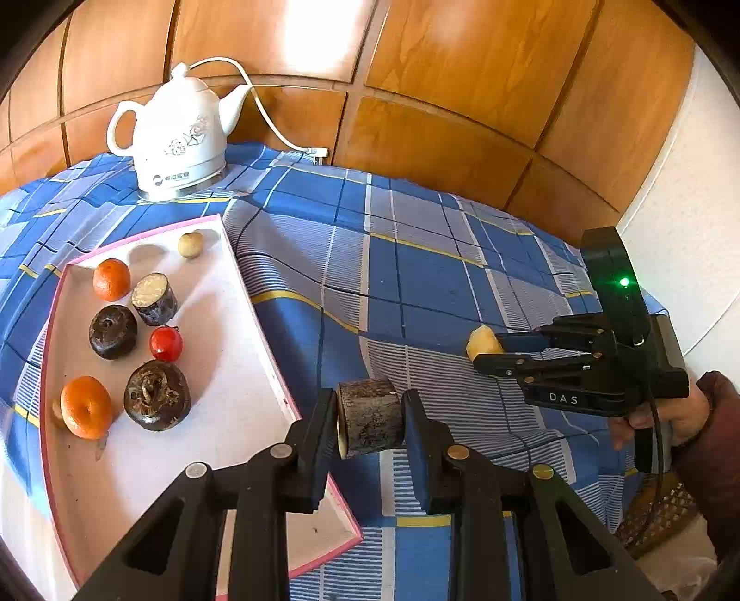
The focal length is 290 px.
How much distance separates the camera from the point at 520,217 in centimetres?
57.0

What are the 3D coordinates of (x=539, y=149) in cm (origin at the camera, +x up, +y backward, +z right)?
(36.4, -43.4, 36.0)

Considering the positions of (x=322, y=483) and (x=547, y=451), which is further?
(x=547, y=451)

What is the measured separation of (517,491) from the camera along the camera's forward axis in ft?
0.199

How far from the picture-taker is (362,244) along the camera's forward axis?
1.058 feet

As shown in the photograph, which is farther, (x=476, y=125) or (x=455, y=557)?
(x=476, y=125)

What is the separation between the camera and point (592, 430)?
0.635ft

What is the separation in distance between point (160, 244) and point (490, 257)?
428 millimetres

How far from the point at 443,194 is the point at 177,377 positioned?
1.705 feet

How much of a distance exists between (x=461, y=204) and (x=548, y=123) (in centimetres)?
28.4

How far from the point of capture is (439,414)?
20.7 cm

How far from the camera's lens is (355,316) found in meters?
0.251

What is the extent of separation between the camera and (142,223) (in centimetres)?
25.5

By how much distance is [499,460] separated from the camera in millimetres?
174

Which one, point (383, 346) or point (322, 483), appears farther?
point (383, 346)

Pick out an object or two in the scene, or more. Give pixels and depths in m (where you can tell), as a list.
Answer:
- small tan fruit (191, 244): 0.225 m
- wicker basket (656, 517)
- white electric kettle (177, 138): 0.244 m
- red tomato (165, 343): 0.158 m
- blue plaid tablecloth (416, 277): 0.313 m
- pink-rimmed white tray (221, 416): 0.161 m

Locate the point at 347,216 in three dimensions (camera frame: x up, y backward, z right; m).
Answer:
(0.139, -0.352, -0.026)

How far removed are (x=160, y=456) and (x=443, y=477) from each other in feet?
0.556
